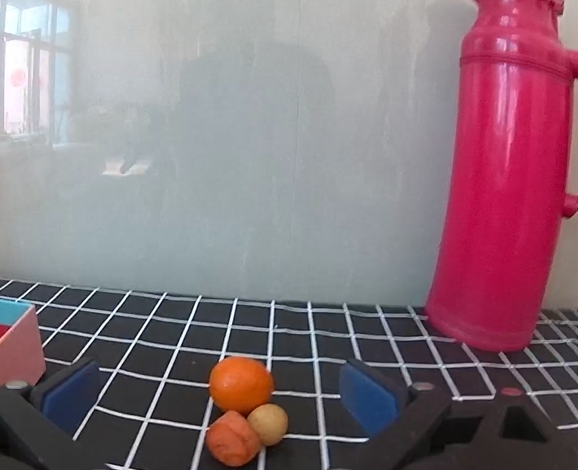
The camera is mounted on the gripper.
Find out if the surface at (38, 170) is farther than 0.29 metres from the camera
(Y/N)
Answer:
Y
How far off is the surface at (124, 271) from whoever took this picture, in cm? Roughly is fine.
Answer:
46
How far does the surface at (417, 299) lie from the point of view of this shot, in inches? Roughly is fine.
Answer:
19
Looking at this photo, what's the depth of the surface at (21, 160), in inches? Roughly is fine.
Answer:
17
